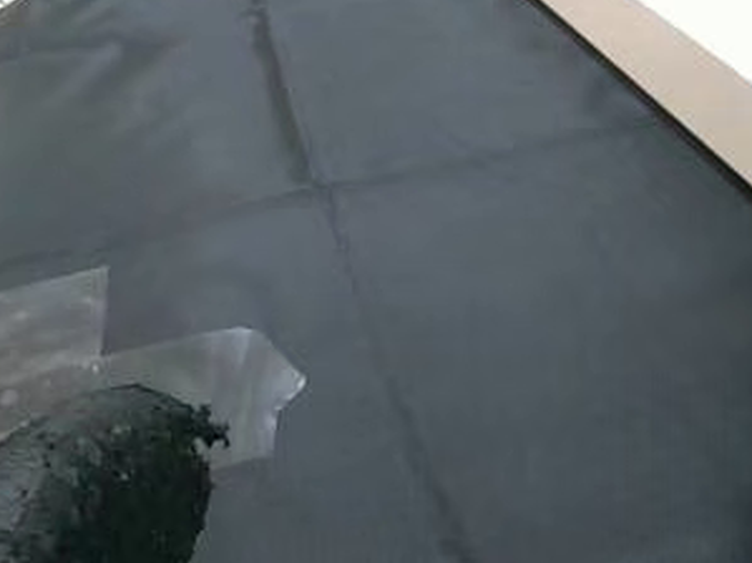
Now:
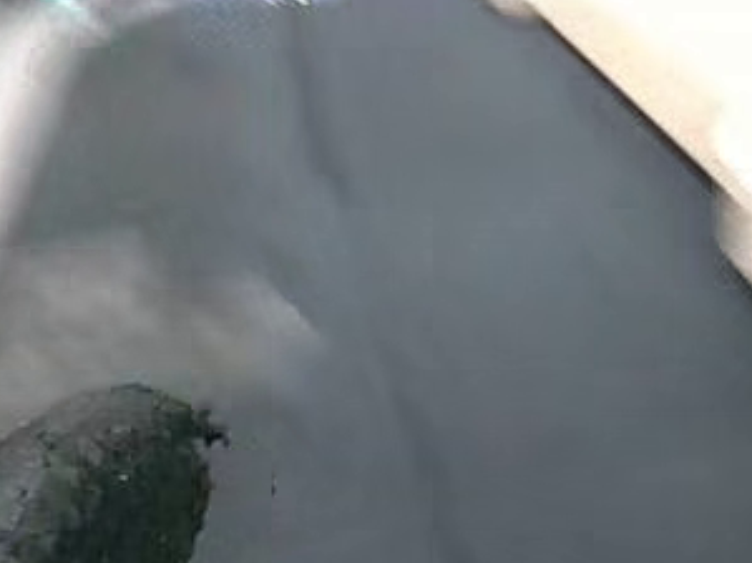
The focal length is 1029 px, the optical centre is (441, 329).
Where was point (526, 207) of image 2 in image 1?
[528, 202]
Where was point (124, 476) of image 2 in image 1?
on the gripper
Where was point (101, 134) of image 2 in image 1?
[35, 114]
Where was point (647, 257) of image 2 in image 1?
[672, 261]
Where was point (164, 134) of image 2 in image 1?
[107, 114]
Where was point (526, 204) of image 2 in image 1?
[527, 199]
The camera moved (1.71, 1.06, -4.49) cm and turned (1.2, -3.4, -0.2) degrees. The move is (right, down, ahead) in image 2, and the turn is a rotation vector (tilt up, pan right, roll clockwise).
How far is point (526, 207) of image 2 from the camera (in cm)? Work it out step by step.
In image 1: (528, 202)
Lens distortion: small
With the camera's turn undone = (528, 202) rotated by (-1.2, 3.4, 0.2) degrees = (590, 223)
Disparity in x = 590 - 526 = 64 px
Pixels from centre = 590 - 441 = 149 px
Depth = (focal length * move right - pixels from centre * move ahead) / disparity = (1029 * 1.71 - 149 * (-4.49)) / 64 = (1759.59 - (-669.01)) / 64 = 2428.6 / 64 = 37.9 cm
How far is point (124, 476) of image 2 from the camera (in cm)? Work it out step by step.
In image 1: it moves with the camera, so can't triangulate
Estimated depth ~ 8.1 cm
